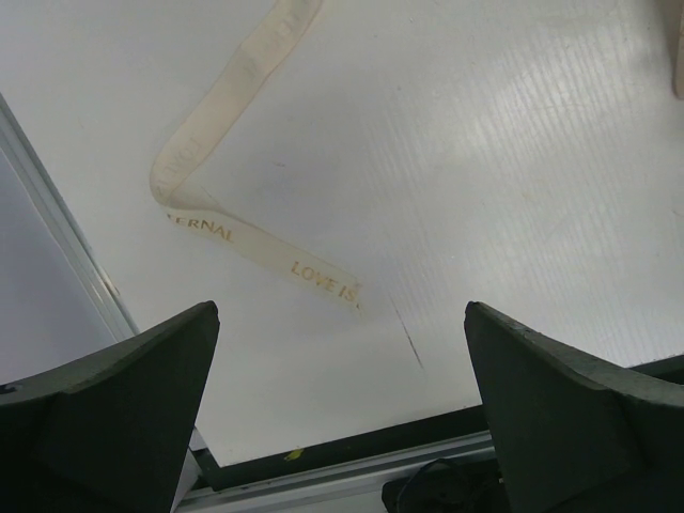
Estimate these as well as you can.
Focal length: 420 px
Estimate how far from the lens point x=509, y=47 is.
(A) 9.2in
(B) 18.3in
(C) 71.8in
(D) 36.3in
(A) 9.2in
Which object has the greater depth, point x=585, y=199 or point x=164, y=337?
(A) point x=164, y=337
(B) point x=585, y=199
(B) point x=585, y=199
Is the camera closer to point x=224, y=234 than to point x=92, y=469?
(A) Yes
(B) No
(B) No
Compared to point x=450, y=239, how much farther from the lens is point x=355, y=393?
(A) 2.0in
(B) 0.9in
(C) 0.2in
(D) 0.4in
(A) 2.0in
